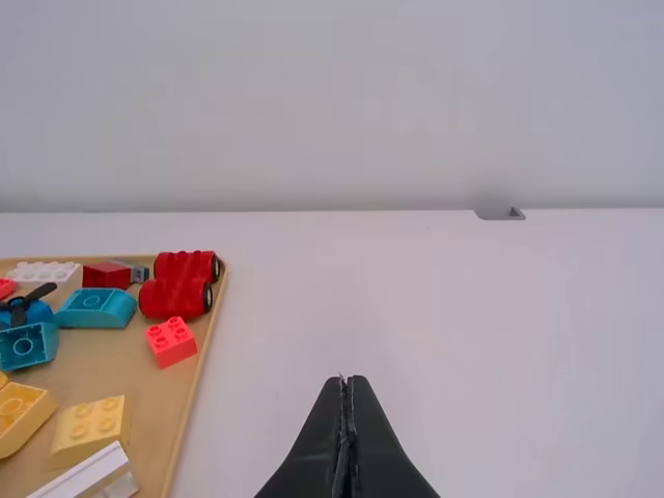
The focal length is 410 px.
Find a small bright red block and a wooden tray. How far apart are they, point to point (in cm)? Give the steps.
Small bright red block: at (171, 339), depth ≈ 33.1 cm
Wooden tray: at (100, 363), depth ≈ 33.3 cm
Gap across the image ≈ 6.4 cm
Depth gap = 33.3 - 33.1 = 0.2 cm
Straight-line distance = √(gap across the image² + depth gap²) = √(6.4² + 0.2²) = 6.4 cm
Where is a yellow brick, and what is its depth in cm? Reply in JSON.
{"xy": [88, 425], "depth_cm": 26.4}
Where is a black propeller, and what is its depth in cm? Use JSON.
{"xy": [17, 306], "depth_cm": 35.1}
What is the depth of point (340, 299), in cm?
40.8
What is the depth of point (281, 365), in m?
0.336
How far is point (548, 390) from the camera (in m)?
0.318
